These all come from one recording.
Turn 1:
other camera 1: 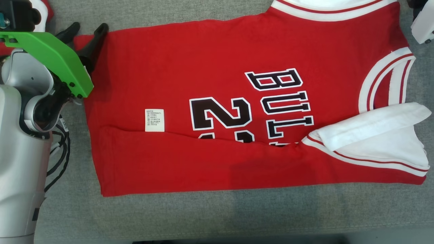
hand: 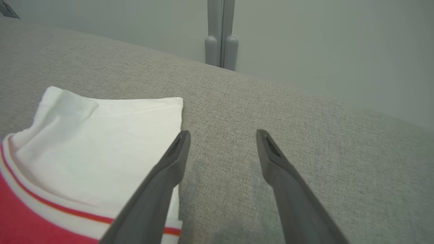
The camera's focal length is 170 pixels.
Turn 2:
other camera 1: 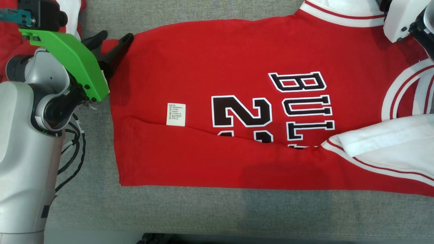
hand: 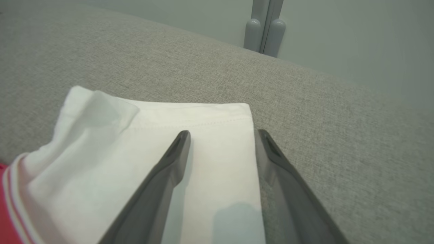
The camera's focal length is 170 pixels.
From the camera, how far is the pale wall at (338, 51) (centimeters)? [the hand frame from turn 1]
Estimated at 40.4cm.
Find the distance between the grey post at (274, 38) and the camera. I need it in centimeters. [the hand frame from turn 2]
The camera is 43.3cm from the grey post at (274, 38).
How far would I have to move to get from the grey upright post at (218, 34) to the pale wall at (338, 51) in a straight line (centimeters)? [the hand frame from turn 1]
roughly 31.4cm
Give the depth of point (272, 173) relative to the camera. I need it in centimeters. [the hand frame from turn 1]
7.8cm or so.
